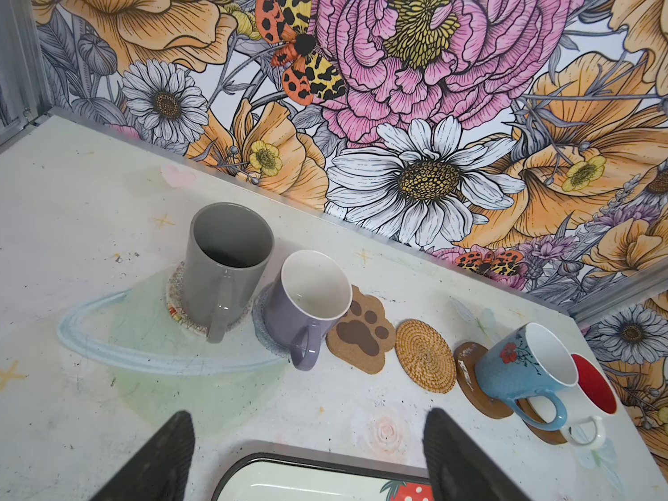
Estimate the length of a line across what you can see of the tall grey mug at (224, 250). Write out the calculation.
Physical span ~ 13.1 cm
Opposite edges: (192, 321), (245, 207)
Apparent span = sqrt((245 - 192)**2 + (321 - 207)**2) = 126 px
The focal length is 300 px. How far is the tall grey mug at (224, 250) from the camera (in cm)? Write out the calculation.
Depth = focal length * physical span / apparent span = 300 * 13.1 / 126 = 31.2 cm
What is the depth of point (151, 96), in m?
0.469
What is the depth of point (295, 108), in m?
0.465
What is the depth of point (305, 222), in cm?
53.4
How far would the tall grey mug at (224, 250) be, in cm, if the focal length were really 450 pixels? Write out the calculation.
Depth = focal length * physical span / apparent span = 450 * 13.1 / 126 = 46.8 cm
